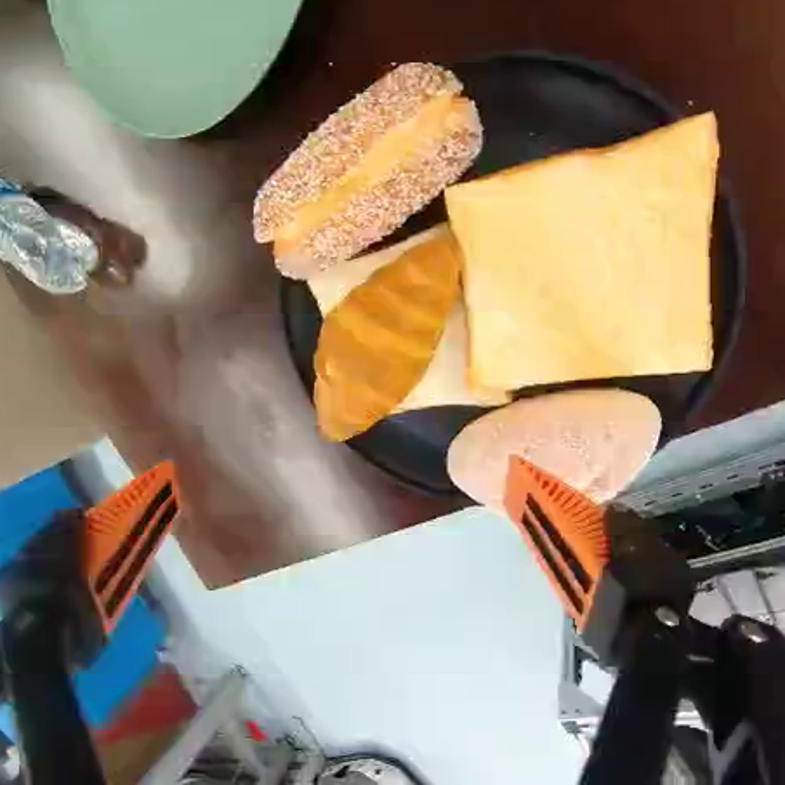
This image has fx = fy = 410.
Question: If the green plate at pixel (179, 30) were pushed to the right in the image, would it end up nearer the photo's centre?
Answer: yes

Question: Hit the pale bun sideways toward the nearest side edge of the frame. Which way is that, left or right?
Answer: right

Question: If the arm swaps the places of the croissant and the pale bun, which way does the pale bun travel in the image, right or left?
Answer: left

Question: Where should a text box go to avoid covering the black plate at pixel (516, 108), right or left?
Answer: left

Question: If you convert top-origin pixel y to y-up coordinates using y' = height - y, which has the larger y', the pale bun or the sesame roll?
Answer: the sesame roll

